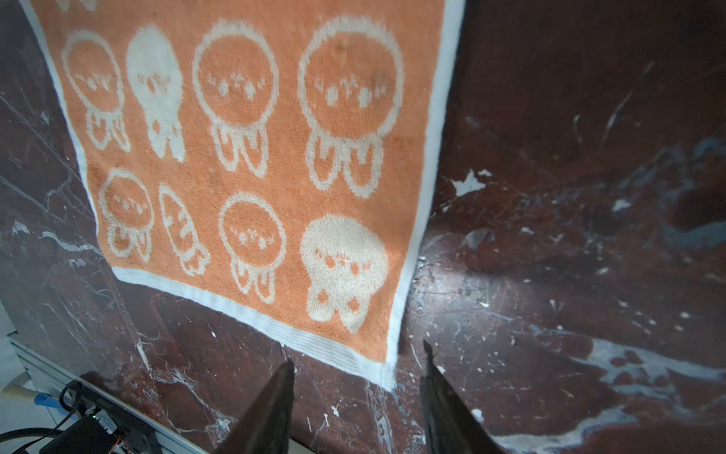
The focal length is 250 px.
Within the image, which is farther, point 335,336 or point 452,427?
point 335,336

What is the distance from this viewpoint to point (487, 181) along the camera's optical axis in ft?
0.348

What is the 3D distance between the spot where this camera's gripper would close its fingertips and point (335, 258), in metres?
0.057

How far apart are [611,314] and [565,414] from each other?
0.056 meters

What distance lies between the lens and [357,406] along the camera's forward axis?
0.178 meters

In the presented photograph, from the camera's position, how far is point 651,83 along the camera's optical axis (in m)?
0.081

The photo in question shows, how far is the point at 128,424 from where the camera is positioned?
34.5 cm

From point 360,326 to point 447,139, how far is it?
0.102m

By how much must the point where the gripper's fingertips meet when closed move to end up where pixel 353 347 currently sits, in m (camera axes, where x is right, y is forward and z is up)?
(0.001, 0.059, -0.016)

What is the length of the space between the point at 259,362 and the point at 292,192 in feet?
0.477

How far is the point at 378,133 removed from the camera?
109mm

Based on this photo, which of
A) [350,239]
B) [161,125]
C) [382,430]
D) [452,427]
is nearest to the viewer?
[452,427]

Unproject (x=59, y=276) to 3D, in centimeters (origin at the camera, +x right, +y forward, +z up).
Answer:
(-35.4, 30.5, -5.4)

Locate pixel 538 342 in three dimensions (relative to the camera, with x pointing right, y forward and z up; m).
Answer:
(0.086, 0.119, -0.050)

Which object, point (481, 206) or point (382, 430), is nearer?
point (481, 206)

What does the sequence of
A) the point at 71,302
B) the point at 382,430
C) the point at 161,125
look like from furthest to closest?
the point at 71,302, the point at 382,430, the point at 161,125

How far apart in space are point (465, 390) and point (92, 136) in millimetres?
294

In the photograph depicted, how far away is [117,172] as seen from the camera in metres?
0.187

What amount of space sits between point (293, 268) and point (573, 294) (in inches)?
5.27

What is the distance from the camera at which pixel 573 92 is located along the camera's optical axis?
0.088 metres

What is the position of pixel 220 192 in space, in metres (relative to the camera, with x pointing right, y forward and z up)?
(-0.080, 0.153, 0.020)

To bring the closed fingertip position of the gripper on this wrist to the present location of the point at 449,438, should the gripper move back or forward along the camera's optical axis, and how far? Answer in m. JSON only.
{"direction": "back", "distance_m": 0.028}

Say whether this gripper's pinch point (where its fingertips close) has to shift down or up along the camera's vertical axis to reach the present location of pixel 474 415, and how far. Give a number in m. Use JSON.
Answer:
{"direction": "down", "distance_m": 0.048}

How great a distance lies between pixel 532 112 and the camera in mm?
94

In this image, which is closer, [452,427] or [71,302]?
[452,427]

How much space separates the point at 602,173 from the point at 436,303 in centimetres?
8.2

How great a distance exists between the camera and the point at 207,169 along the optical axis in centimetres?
15.2
